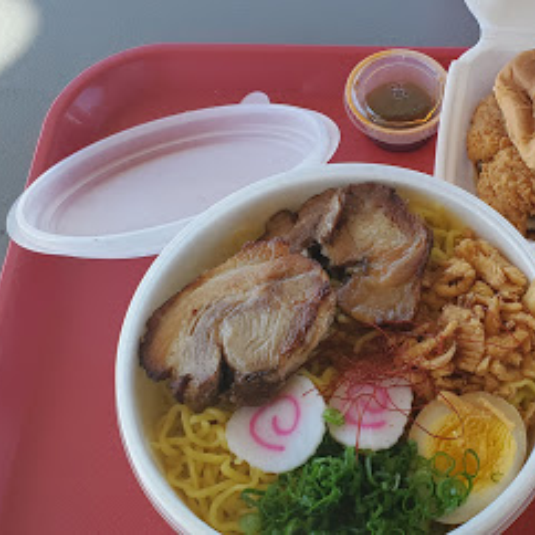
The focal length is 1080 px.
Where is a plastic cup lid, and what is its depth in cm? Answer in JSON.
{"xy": [162, 177], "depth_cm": 61.8}
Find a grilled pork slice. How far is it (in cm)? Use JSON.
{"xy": [239, 328], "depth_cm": 51.4}
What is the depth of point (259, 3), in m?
0.762
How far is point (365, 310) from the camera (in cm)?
53.0
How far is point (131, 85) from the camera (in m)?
0.698
